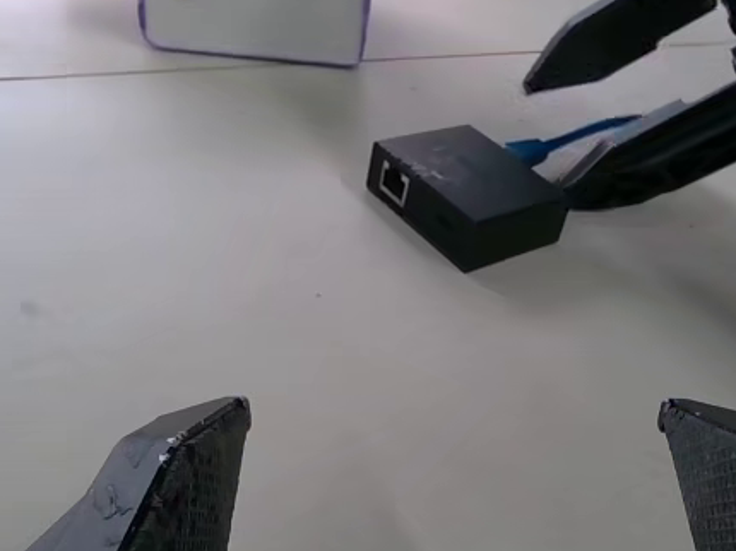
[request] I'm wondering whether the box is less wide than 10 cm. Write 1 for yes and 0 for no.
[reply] 1
